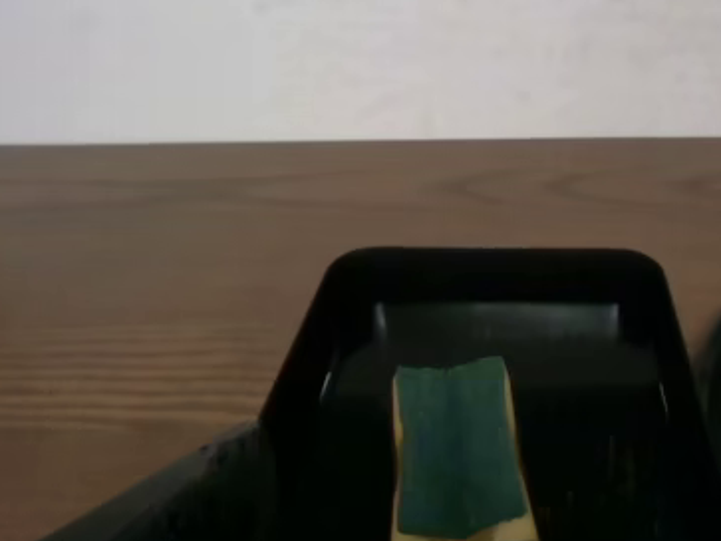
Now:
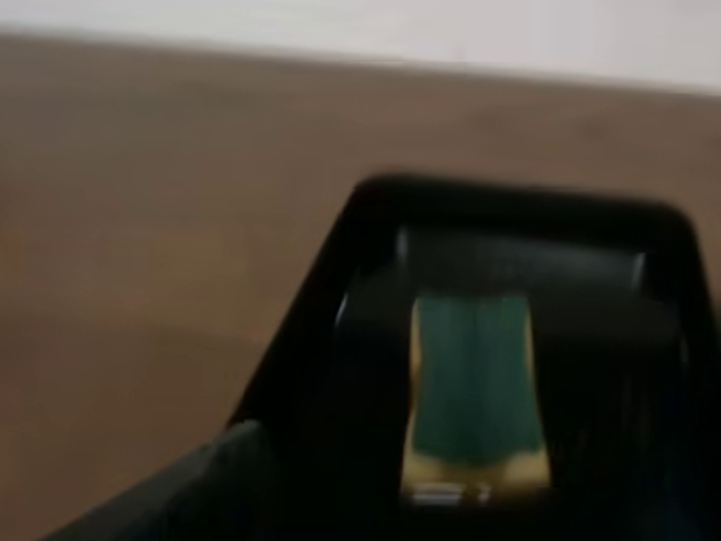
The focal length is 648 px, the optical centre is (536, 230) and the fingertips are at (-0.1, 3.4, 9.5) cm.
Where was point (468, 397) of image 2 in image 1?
[451, 465]
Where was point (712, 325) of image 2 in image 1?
[686, 365]
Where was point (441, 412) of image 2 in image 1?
[425, 483]
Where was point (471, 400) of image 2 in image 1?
[455, 468]
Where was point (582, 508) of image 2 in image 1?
out of view
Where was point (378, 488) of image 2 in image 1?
out of view
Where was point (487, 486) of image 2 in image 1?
out of view
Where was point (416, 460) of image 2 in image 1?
[402, 538]
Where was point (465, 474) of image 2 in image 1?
out of view
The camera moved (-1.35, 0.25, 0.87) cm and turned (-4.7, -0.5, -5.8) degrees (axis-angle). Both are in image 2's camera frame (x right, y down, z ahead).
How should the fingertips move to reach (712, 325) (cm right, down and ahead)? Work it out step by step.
Same point in image 1: (686, 365)
Lens distortion: small
Corrected for the turn = (686, 365) rotated by (4.7, 0.5, 5.8) degrees = (678, 325)
Parallax in x = 678 - 712 = -34 px
Pixels from centre = 678 - 536 = 142 px
Depth = (focal length * move right - pixels from centre * move ahead) / parallax = (648 * (-1.35) - 142 * 0.87) / (-34) = (-874.8 - 123.54) / (-34) = -998.34 / (-34) = 29.4 cm
Right of the camera = (x - centre x) * depth / focal length = (712 - 536) * 29.4 / 648 = 8.0 cm
Down from the camera = (y - centre y) * depth / focal length = (325 - 230) * 29.4 / 648 = 4.3 cm
Offset = (right, down, depth) - fingertips = (8.0, 4.3, 29.4) - (-0.1, 3.4, 9.5) = (8.1, 0.9, 19.9) cm
Between the fingers? no
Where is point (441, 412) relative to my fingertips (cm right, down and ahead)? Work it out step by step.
Same point in image 1: (425, 483)
Lens distortion: small
Corrected for the turn = (425, 483) rotated by (4.7, 0.5, 5.8) degrees = (412, 412)
Parallax in x = 412 - 441 = -29 px
Pixels from centre = 412 - 536 = -124 px
Depth = (focal length * move right - pixels from centre * move ahead) / parallax = (648 * (-1.35) - (-124) * 0.87) / (-29) = (-874.8 - (-107.88)) / (-29) = -766.92 / (-29) = 26.4 cm
Right of the camera = (x - centre x) * depth / focal length = (441 - 536) * 26.4 / 648 = -3.9 cm
Down from the camera = (y - centre y) * depth / focal length = (412 - 230) * 26.4 / 648 = 7.4 cm
Offset = (right, down, depth) - fingertips = (-3.9, 7.4, 26.4) - (-0.1, 3.4, 9.5) = (-3.8, 4.0, 16.9) cm
Between the fingers? no
